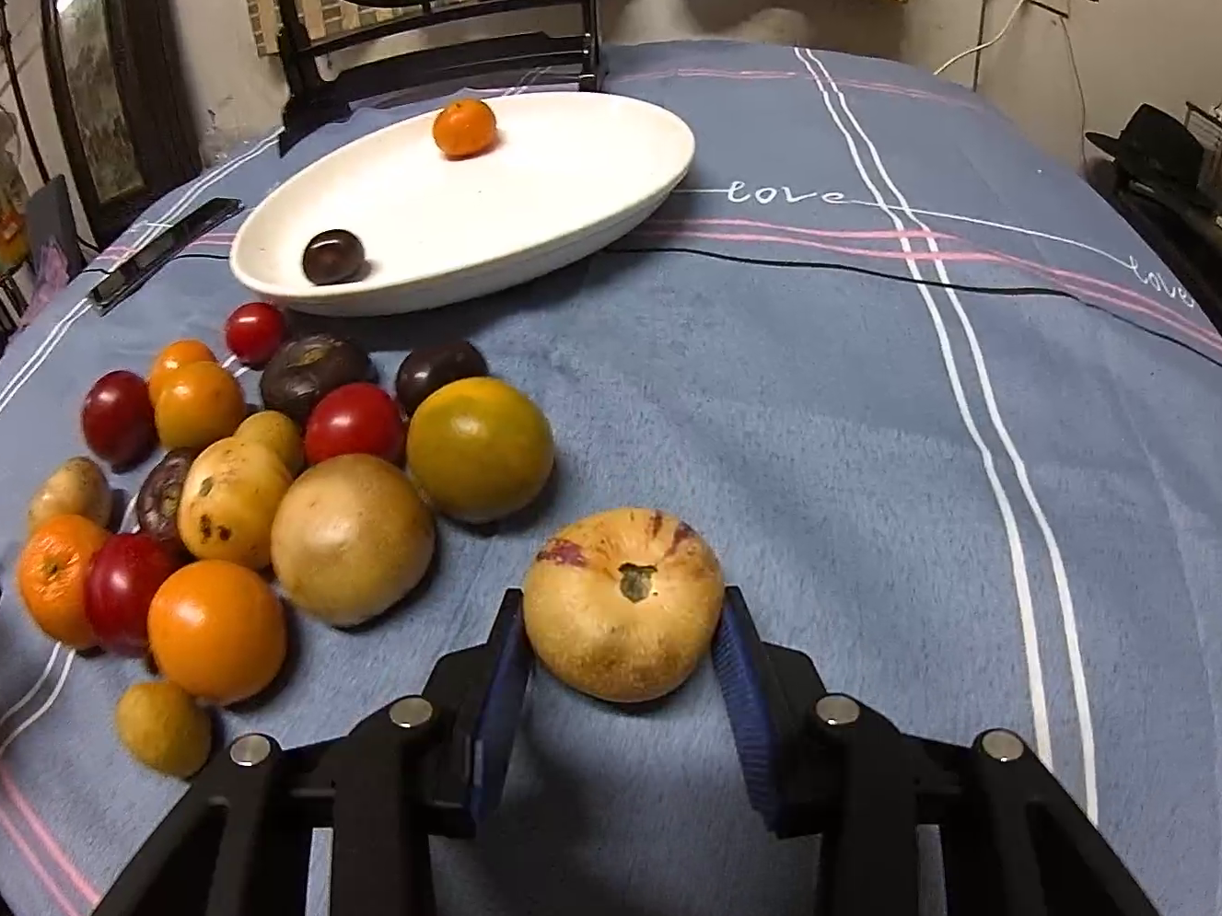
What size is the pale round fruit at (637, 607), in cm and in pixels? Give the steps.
True size ~ 3.8 cm
Edges: (527, 573), (715, 632)
Size in pixels = sqrt((715 - 527)**2 + (632 - 573)**2) = 197 px
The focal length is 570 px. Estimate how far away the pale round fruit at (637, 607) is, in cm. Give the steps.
Distance from the camera = focal length * true size / size in pixels = 570 * 3.8 / 197 = 11.0 cm
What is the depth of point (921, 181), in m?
0.274
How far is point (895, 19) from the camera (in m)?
0.768
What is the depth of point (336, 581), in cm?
11.7
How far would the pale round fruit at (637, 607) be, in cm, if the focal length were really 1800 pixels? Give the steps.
Distance from the camera = focal length * true size / size in pixels = 1800 * 3.8 / 197 = 34.7 cm
